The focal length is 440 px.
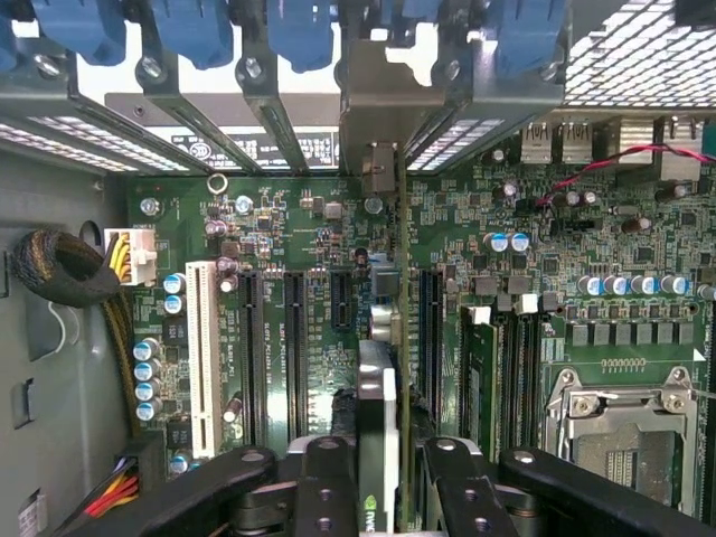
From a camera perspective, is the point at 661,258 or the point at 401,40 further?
the point at 661,258

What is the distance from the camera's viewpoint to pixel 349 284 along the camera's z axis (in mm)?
200

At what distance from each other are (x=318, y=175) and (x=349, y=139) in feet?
0.228

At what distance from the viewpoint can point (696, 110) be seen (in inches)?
6.61

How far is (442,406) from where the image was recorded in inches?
8.15

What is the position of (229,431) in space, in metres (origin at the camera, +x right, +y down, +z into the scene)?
(-0.059, 0.073, 0.203)

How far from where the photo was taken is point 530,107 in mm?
96

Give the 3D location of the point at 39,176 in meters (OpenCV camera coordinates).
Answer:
(-0.108, -0.033, 0.149)

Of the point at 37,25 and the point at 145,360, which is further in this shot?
the point at 145,360

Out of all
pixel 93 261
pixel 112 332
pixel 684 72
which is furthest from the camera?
pixel 112 332

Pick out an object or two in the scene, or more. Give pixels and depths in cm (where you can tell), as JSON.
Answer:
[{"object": "green motherboard", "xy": [337, 281], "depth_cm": 19.9}, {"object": "gpu", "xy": [377, 415]}]

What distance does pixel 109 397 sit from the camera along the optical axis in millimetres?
189

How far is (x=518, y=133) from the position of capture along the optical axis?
186 millimetres

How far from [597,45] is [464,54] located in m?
0.046

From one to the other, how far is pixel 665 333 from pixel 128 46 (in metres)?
0.234

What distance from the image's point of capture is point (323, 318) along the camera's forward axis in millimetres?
203

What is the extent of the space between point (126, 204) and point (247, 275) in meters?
0.063

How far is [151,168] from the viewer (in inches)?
6.93
